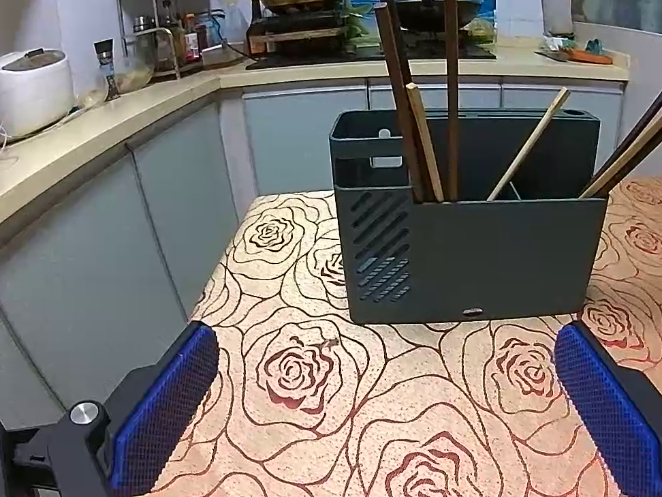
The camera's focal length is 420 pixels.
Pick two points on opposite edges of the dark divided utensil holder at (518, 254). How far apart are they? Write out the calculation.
Actual size: about 17.0 cm
Edges: (466, 110), (472, 318)
Size in the image = sqrt((472 - 466)^2 + (318 - 110)^2) = 208 px
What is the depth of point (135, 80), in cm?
109.9
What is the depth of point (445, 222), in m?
0.30
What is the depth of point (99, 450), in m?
0.05
